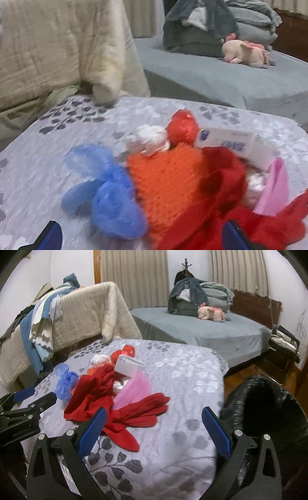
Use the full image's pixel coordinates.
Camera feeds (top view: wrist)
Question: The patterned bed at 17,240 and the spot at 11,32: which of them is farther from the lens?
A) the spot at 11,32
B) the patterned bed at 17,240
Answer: A

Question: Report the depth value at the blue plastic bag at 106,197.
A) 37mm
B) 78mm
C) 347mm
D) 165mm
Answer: D

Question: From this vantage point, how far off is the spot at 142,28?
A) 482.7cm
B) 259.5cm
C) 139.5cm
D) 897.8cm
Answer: B

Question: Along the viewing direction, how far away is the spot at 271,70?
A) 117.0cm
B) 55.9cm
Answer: A

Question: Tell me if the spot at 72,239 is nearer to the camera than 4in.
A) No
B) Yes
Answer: A

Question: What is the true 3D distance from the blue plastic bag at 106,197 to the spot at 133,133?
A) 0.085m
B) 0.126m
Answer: B

